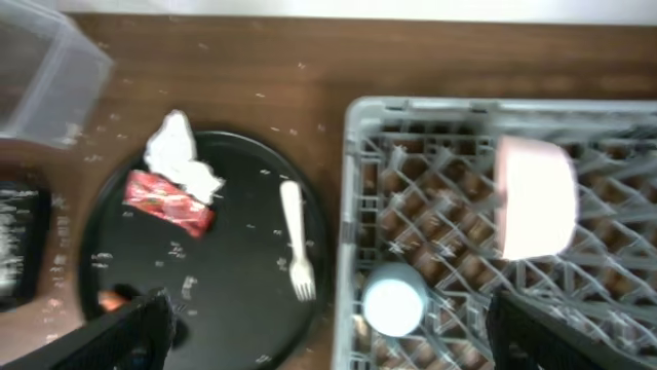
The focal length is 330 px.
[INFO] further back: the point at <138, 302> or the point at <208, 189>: point at <208, 189>
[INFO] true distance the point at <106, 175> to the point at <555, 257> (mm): 637
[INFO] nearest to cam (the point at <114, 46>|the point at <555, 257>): point at <555, 257>
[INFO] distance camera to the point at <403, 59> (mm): 491
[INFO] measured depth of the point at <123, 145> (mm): 516
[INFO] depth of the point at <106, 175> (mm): 510
